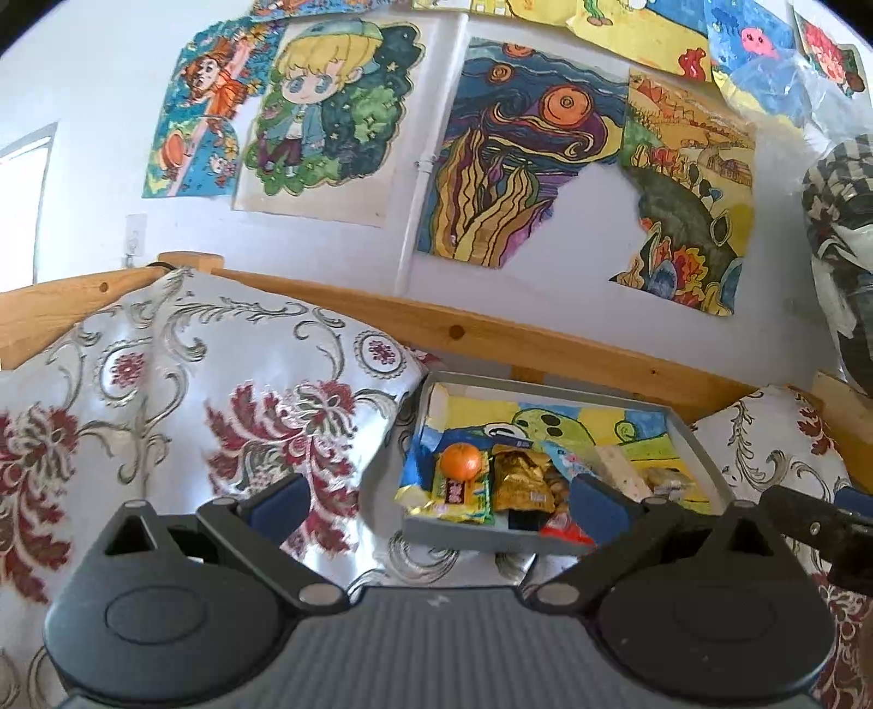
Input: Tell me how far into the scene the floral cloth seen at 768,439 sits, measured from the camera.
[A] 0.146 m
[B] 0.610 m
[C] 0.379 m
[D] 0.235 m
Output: [C]
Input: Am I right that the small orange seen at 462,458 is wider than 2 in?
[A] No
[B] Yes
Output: [A]
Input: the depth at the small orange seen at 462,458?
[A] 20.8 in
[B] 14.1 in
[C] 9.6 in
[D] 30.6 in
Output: [B]
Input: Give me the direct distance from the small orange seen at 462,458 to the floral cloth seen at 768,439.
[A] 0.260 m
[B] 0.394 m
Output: [B]
